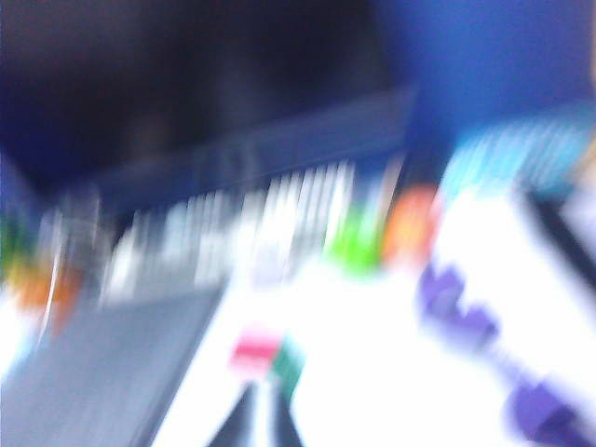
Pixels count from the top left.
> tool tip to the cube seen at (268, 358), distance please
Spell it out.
Three hundred twenty-seven millimetres.
